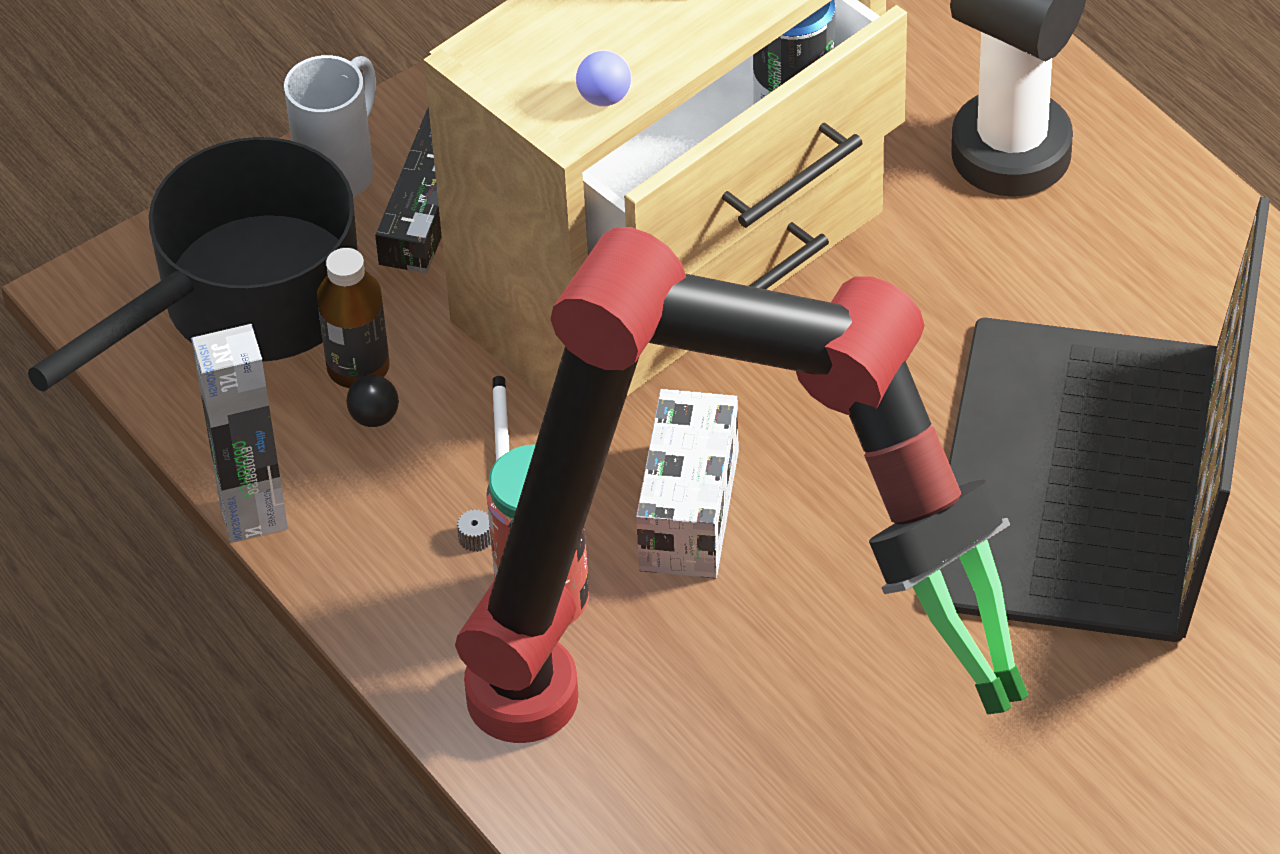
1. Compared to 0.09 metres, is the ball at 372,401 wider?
no
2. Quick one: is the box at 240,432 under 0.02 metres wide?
no
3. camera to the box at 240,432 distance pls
3.32 metres
